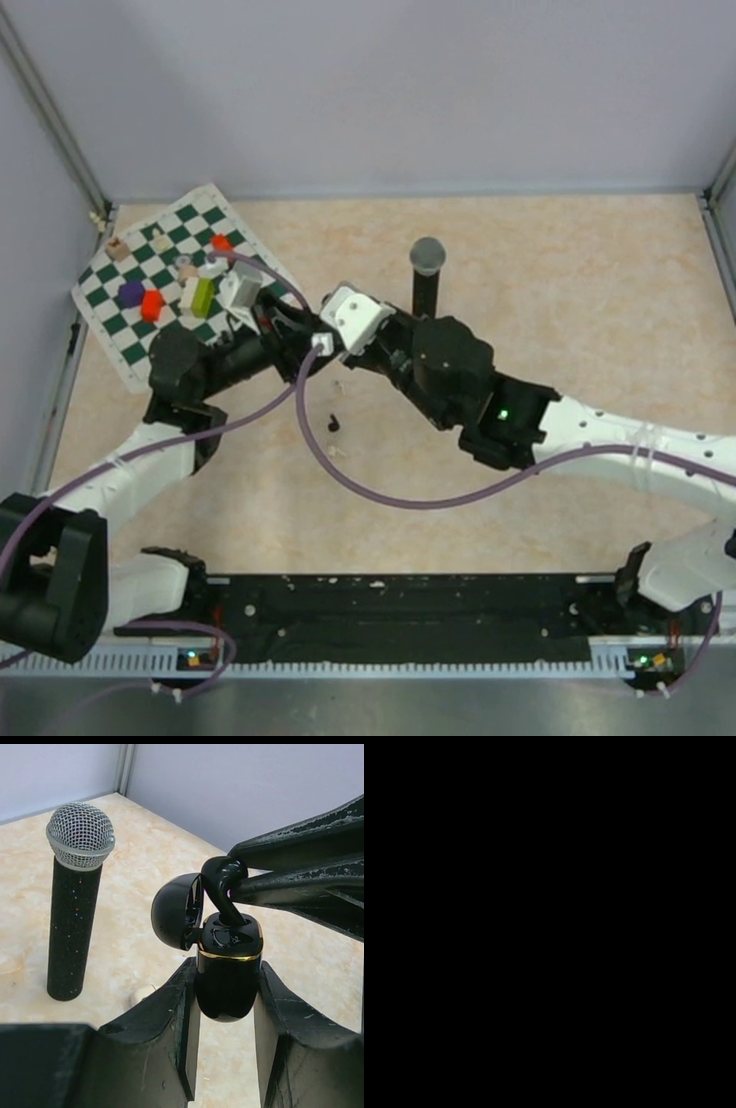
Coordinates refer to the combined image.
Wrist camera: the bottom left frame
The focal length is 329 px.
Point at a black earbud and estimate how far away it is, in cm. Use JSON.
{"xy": [220, 883], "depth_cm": 12.2}
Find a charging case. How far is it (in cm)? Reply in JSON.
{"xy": [226, 998], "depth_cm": 10.9}
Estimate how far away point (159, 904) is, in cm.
10.3
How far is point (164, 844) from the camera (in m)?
0.728
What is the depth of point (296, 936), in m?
0.654
